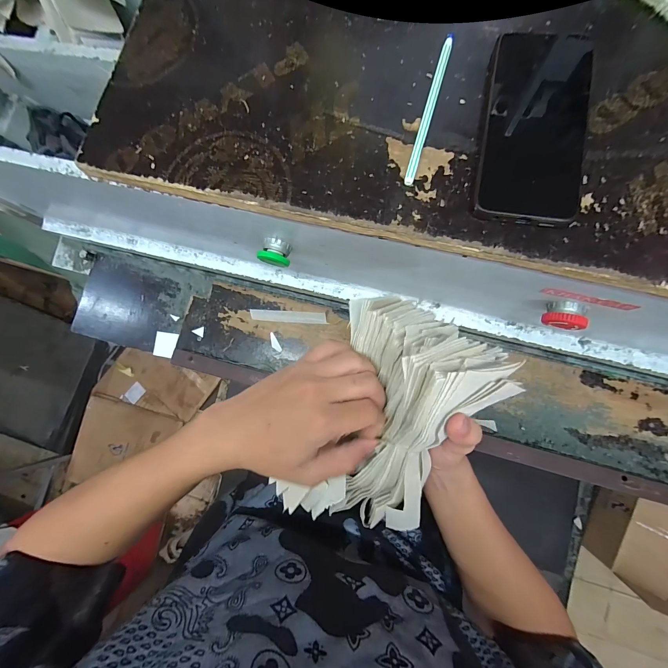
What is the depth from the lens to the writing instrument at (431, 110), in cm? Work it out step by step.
Edge pixels: (450, 34), (407, 185)
True size across the view ≈ 13.4 cm
Size in the image = sqrt((450 - 407)^2 + (185 - 34)^2) = 157 px
Focal length ≈ 310 px
Depth = focal length * true size / size in the image = 310 * 13.4 / 157 = 26.5 cm
